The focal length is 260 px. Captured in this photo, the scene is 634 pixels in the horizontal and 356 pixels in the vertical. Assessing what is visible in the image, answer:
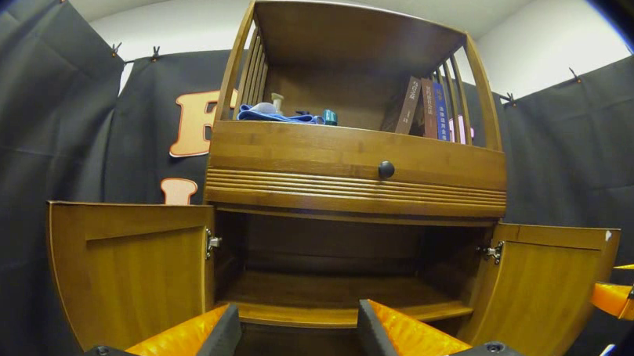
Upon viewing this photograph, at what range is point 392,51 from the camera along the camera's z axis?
0.67m

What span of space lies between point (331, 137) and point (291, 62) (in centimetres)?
56.1

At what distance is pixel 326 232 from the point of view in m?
0.74

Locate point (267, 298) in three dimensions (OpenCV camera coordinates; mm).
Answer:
(-104, 296, 476)

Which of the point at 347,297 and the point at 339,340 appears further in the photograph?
the point at 339,340

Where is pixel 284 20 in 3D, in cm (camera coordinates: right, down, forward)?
(-8.1, -50.4, 56.9)

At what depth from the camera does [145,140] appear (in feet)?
2.86

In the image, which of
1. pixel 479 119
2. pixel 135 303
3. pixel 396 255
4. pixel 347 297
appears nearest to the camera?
pixel 135 303

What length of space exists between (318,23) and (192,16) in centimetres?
110.0

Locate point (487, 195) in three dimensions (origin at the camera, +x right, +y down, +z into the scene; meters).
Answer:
(0.316, 0.032, 0.384)

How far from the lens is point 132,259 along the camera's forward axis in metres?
0.19

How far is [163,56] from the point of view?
943 millimetres

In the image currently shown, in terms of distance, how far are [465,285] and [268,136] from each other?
0.54 m

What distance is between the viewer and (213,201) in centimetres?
37.8

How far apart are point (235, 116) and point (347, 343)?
0.77 metres

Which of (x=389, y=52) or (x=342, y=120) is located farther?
(x=342, y=120)

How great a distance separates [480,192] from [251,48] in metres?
0.64

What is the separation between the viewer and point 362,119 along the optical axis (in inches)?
32.16

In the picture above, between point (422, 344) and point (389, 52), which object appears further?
point (389, 52)

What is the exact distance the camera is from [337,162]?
0.38 metres

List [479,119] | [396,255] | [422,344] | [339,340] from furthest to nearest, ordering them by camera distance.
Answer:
[479,119]
[396,255]
[339,340]
[422,344]

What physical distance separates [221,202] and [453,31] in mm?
762

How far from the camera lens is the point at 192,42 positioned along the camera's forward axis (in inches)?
39.99
